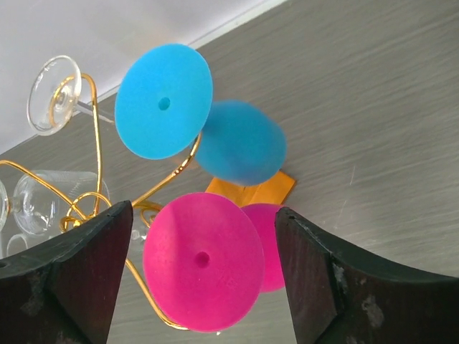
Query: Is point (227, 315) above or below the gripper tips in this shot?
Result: below
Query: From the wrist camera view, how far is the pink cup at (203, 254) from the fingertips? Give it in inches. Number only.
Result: 1.5
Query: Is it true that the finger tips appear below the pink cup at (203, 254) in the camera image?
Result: no
